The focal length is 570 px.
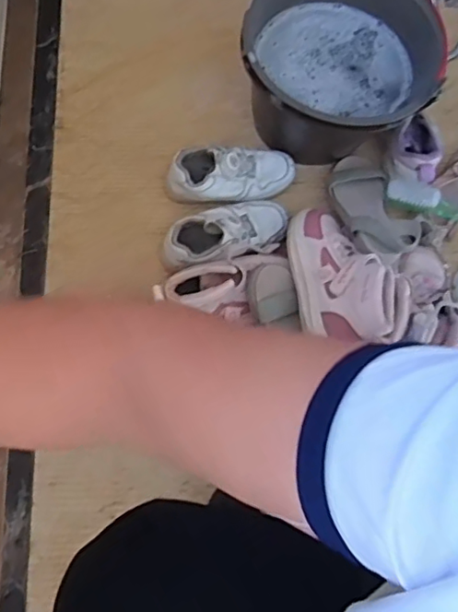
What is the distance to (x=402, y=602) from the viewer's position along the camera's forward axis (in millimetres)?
234

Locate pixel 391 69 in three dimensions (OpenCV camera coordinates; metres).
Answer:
(0.245, -0.359, 0.848)

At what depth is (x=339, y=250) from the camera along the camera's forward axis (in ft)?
2.664

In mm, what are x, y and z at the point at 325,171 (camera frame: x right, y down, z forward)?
(158, -222, 933)

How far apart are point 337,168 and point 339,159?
14 mm

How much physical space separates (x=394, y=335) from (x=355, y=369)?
52.6 cm

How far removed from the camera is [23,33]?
3.150 feet

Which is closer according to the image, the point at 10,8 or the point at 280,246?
the point at 280,246

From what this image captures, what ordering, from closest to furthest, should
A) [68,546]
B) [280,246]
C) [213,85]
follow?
[68,546] < [280,246] < [213,85]

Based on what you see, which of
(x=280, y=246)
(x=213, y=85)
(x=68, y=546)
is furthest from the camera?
(x=213, y=85)

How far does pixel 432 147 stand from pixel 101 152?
527mm

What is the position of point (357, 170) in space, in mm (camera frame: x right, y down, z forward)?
(206, -223, 926)

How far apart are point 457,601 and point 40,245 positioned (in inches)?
30.85

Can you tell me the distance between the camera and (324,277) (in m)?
0.781

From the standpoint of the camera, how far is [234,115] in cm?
93.9

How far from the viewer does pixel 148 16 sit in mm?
950

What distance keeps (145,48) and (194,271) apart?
0.452m

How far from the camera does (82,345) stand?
30.2cm

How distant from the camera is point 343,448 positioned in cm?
23.5

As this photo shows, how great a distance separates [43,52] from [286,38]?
439 millimetres

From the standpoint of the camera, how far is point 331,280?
30.55 inches

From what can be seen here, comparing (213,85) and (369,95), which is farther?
(213,85)

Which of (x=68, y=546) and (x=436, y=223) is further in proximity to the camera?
(x=436, y=223)
